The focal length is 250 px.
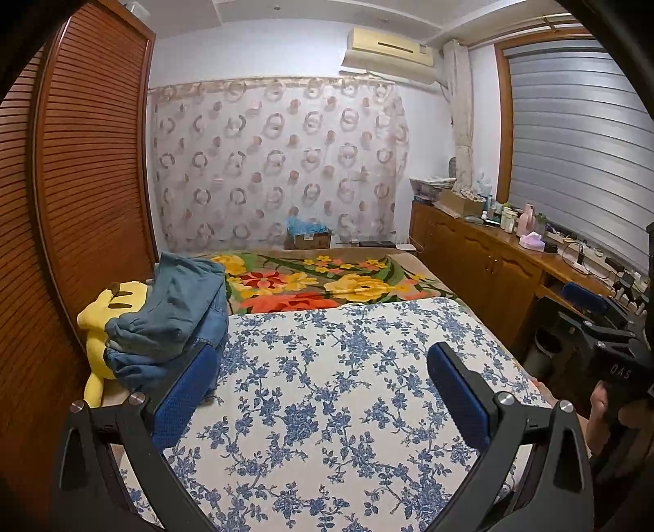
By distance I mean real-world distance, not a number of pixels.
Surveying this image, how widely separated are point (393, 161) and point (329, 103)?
76.0 centimetres

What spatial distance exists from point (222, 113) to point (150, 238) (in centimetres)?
124.9

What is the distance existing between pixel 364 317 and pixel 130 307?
0.67 m

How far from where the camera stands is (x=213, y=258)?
1.39 metres

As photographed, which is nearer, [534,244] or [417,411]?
[417,411]

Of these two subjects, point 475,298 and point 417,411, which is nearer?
point 417,411

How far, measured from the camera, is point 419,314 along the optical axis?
53.2 cm

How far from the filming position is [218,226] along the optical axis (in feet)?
6.68

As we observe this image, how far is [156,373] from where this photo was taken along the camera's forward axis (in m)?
0.27

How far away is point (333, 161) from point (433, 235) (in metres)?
1.06

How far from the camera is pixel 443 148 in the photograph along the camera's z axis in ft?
6.69

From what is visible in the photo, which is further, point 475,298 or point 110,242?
point 475,298

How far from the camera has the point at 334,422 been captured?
30.1 centimetres

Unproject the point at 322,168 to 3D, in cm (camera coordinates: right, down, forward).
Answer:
(1.3, -89.9, 200.3)

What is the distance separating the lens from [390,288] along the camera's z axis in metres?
1.18

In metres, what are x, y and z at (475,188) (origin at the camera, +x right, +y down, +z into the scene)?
(1.314, -0.736, 1.765)

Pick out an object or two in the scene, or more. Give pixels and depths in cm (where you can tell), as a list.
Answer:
- yellow plush toy [106,311]: 51.0 cm
- blue-and-white floral sheet [348,409]: 32.1 cm
- louvred wooden wardrobe [90,164]
- patterned curtain [278,164]: 192.6 cm
- pants [172,319]: 30.7 cm

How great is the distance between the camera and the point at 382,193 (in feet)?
7.04
